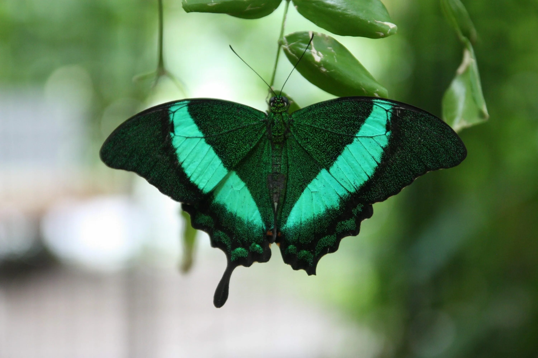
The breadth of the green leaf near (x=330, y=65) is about 12mm.
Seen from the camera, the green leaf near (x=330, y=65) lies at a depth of 144mm.
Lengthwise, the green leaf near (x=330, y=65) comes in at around 29mm.
